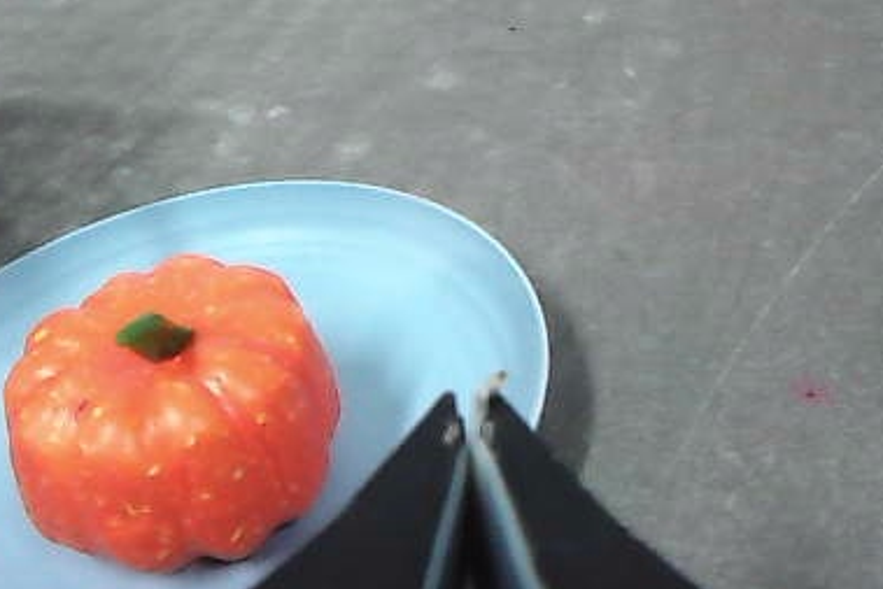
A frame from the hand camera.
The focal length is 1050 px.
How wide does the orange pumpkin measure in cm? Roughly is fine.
8 cm
